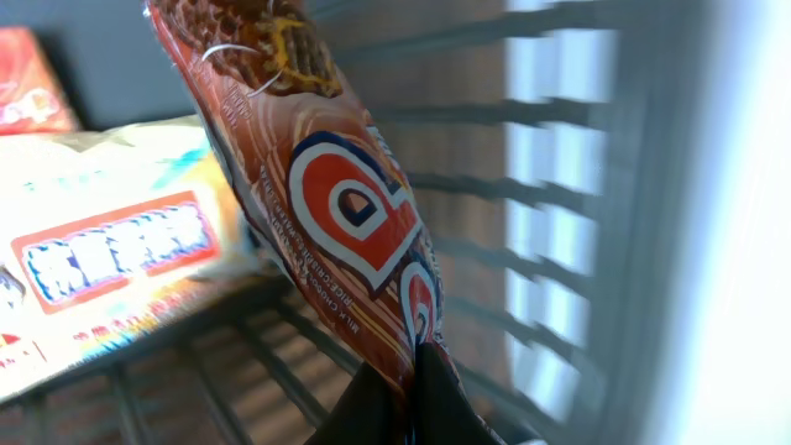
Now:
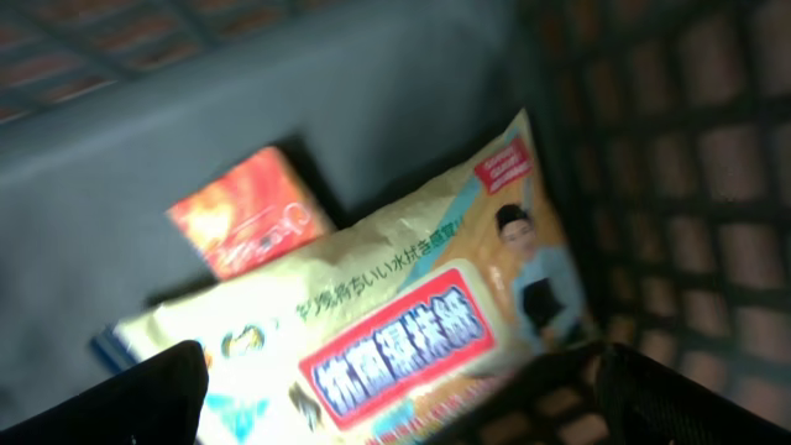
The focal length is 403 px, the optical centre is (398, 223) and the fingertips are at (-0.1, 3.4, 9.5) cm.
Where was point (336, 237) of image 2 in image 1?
[83, 135]
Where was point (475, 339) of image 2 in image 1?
[202, 248]
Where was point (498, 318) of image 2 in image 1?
[225, 235]
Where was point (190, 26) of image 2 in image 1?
out of view
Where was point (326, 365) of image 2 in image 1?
[44, 248]
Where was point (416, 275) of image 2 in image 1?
[156, 186]
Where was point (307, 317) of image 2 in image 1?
[35, 192]
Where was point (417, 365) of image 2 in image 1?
[144, 262]
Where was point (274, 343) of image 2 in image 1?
out of view
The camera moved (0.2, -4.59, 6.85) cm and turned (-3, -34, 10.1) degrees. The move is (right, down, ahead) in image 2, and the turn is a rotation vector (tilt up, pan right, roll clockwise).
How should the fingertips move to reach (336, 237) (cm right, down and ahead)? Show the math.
Same point in image 1: (83, 135)
Lens distortion: small
Corrected for the turn = (83, 135) rotated by (3, 34, -10.1) degrees = (358, 160)
Parallax in y = 160 - 237 = -77 px
Pixels from centre = 160 - 223 = -63 px
Depth = (focal length * move down - pixels from centre * move ahead) / parallax = (403 * (-4.59) - (-63) * 6.85) / (-77) = (-1849.77 - (-431.55)) / (-77) = -1418.22 / (-77) = 18.4 cm
Right of the camera = (x - centre x) * depth / focal length = (336 - 398) * 18.4 / 403 = -2.8 cm
Down from the camera = (y - centre y) * depth / focal length = (237 - 223) * 18.4 / 403 = 0.6 cm
Offset = (right, down, depth) - fingertips = (-2.8, 0.6, 18.4) - (-0.1, 3.4, 9.5) = (-2.7, -2.8, 8.9) cm
Between the fingers? no
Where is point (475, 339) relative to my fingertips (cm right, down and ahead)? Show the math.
Same point in image 1: (202, 248)
Lens distortion: small
Corrected for the turn = (202, 248) rotated by (3, 34, -10.1) degrees = (459, 236)
Parallax in y = 236 - 339 = -103 px
Pixels from centre = 236 - 223 = 13 px
Depth = (focal length * move down - pixels from centre * move ahead) / parallax = (403 * (-4.59) - 13 * 6.85) / (-103) = (-1849.77 - 89.05) / (-103) = -1938.82 / (-103) = 18.8 cm
Right of the camera = (x - centre x) * depth / focal length = (475 - 398) * 18.8 / 403 = 3.6 cm
Down from the camera = (y - centre y) * depth / focal length = (339 - 223) * 18.8 / 403 = 5.4 cm
Offset = (right, down, depth) - fingertips = (3.6, 5.4, 18.8) - (-0.1, 3.4, 9.5) = (3.7, 2.0, 9.3) cm
Between the fingers? no
